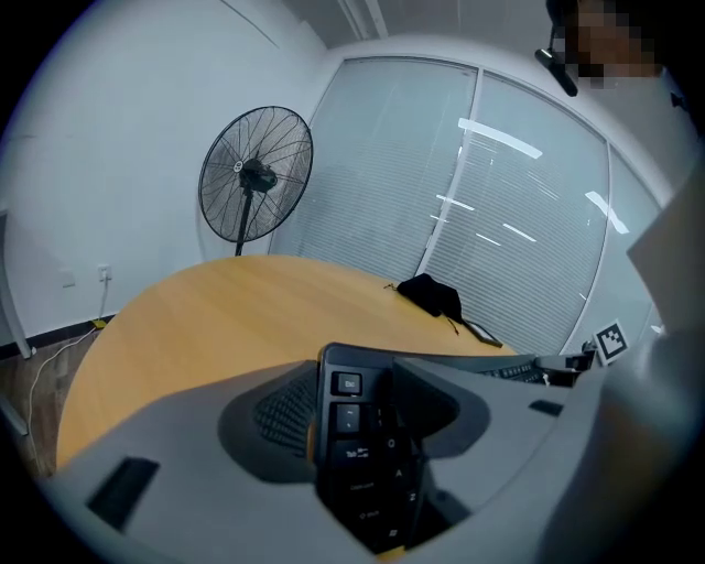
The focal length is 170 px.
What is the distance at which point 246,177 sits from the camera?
0.681 m

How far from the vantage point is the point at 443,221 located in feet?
2.510

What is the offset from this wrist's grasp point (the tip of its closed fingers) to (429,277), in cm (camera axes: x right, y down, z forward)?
(28.8, -8.0, 50.8)

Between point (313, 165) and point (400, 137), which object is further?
point (313, 165)

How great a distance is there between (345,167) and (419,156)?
1.417 ft

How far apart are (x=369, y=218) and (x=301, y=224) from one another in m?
0.476

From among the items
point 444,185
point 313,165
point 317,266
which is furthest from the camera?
point 313,165

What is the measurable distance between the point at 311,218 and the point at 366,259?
0.460m

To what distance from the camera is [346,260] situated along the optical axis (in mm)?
996

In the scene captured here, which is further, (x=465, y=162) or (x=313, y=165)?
(x=313, y=165)

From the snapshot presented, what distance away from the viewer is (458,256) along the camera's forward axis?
768 mm

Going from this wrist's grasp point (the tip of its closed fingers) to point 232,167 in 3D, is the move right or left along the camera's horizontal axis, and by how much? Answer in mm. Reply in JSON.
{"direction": "left", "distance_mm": 619}

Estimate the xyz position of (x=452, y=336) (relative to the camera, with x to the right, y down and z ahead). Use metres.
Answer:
(0.266, 0.142, 0.399)

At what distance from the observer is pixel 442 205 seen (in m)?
0.752

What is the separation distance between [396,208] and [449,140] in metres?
0.503

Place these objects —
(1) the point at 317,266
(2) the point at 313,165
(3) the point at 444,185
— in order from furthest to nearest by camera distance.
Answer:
1. (2) the point at 313,165
2. (3) the point at 444,185
3. (1) the point at 317,266

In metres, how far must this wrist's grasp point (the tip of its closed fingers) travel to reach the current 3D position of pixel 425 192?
0.926

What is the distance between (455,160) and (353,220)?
0.662 metres

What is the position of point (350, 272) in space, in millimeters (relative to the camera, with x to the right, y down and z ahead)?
(-11, -46, 678)

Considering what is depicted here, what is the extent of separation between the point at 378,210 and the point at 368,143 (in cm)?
43.1

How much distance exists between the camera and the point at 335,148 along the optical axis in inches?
34.63

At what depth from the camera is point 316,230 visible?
1032 mm

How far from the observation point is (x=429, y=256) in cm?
82.1

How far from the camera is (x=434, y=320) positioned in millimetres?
475

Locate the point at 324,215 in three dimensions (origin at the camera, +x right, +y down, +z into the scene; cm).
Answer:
(-18.3, -43.2, 99.3)

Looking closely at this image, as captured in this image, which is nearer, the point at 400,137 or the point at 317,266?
the point at 317,266
